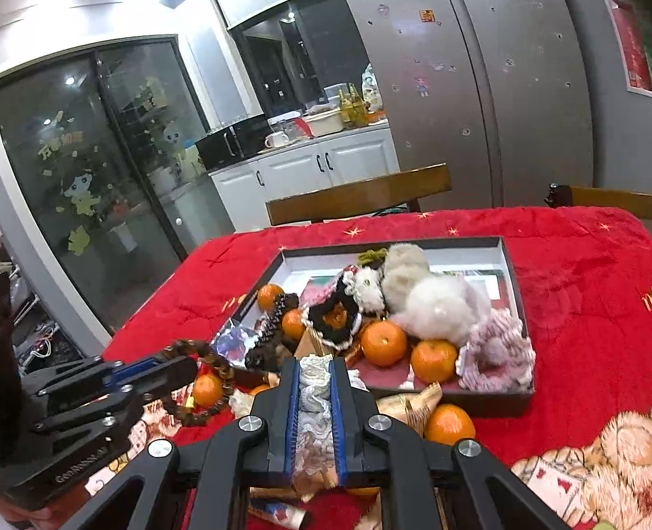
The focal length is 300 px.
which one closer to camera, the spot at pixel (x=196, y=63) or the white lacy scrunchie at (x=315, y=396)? the white lacy scrunchie at (x=315, y=396)
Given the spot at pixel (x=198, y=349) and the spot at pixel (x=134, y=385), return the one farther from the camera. the spot at pixel (x=198, y=349)
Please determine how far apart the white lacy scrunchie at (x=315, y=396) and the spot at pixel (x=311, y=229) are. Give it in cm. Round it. approximately 49 cm
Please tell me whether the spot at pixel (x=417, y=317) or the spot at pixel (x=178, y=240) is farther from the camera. the spot at pixel (x=178, y=240)
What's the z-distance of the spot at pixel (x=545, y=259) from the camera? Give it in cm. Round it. approximately 31 cm
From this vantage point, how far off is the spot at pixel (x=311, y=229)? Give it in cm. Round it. approximately 57 cm
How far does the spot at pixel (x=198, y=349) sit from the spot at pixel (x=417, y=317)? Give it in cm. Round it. approximately 17 cm
